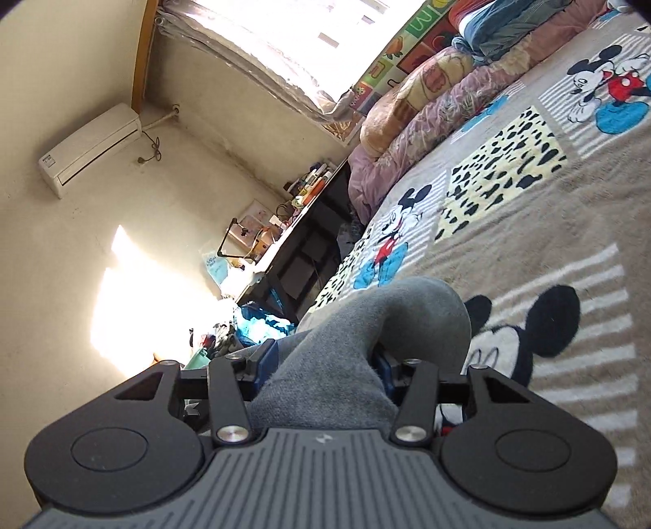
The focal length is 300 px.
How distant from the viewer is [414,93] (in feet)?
2.967

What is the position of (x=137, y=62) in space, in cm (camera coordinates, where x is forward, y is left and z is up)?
(149.1, 134.3, 155.2)

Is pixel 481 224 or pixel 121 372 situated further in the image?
pixel 121 372

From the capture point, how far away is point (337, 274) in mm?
967

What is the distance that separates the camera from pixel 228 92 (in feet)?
5.358

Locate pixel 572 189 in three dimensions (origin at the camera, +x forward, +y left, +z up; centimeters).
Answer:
(23.8, -27.5, 9.4)

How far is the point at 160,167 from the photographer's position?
1807 mm

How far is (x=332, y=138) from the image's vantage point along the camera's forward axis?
1.630 metres

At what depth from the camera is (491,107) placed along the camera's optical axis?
64.1 cm

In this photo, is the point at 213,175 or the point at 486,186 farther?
the point at 213,175

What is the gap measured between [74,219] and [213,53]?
130.0 centimetres

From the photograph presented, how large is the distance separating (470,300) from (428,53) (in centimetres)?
125.6

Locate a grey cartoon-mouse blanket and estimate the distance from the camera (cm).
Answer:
(549, 211), 25.9 cm

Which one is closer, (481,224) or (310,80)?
(481,224)

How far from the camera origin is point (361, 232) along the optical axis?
60.09 inches

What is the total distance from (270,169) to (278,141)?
0.845ft

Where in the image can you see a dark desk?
(301, 243)

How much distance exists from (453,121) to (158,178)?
1.814 meters

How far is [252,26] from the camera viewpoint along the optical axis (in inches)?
48.57
